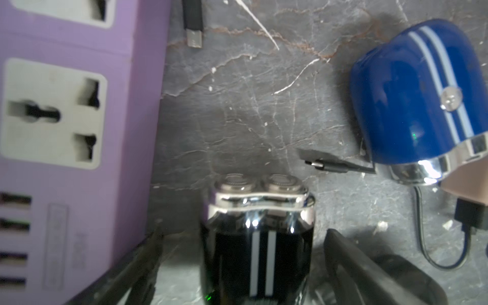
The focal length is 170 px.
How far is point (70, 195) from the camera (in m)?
0.065
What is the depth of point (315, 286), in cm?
11.2
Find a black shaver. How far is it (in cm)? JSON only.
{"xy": [256, 245], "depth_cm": 7.1}
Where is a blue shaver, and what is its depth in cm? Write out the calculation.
Pixel: (417, 101)
Edge pixels: (399, 34), (443, 178)
Apparent size = √((443 - 399)² + (178 - 34)²) = 151 px
Actual size ≈ 6.6 cm
Distance = focal length × actual size / apparent size = 170 × 6.6 / 151 = 7.4 cm
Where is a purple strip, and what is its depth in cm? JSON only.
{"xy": [79, 132], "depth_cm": 6.4}
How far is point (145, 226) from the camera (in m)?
0.098
